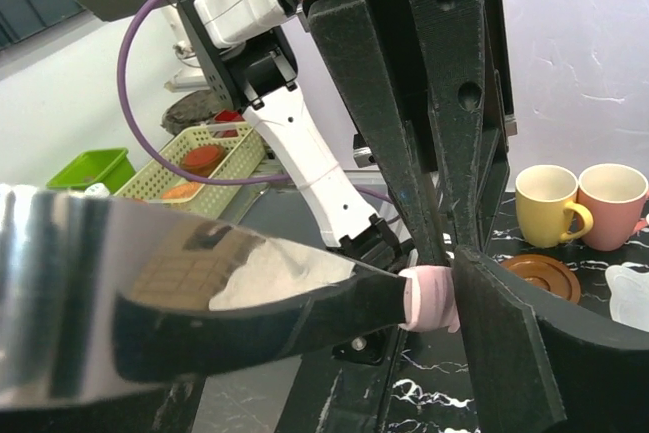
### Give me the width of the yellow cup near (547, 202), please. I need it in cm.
8.5 centimeters or so.

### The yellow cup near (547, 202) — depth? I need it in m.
The depth is 0.568 meters.

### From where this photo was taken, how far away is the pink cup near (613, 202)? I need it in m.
Around 0.539 meters.

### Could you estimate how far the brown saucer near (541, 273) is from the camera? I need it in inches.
Around 22.2 inches.

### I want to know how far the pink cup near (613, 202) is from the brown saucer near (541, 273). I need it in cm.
Around 12.5 centimeters, point to point.

